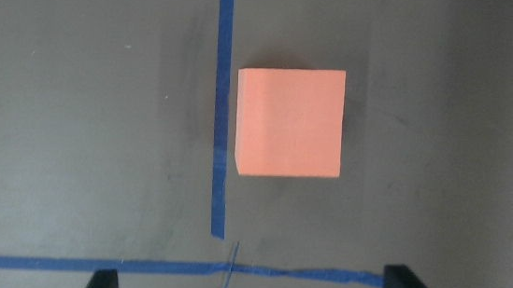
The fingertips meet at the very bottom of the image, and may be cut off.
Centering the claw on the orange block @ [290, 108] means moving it 1 in to the right and 2 in up.
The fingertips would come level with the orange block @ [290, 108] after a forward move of 3 in.
